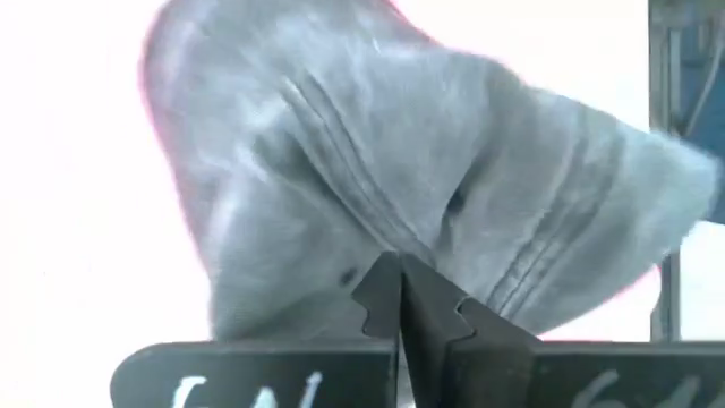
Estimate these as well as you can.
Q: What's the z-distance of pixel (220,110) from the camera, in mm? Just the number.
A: 148
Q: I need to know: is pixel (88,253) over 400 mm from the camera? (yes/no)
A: No.
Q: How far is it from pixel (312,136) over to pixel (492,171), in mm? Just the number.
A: 72
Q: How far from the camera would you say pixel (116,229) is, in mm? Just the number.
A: 198
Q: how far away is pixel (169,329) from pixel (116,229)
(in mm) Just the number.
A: 62
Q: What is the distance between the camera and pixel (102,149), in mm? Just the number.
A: 195
